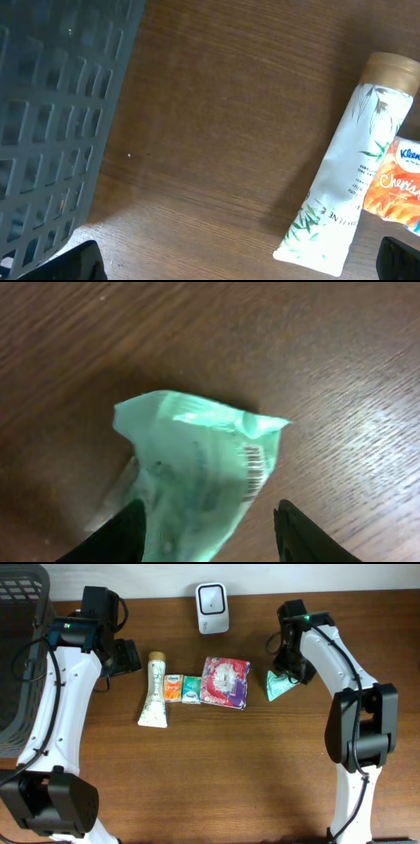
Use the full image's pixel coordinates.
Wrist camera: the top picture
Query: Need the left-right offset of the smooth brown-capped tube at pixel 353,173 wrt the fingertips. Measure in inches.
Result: 3.9 right
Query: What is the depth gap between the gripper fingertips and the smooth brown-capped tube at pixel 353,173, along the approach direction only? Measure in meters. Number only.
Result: 0.143
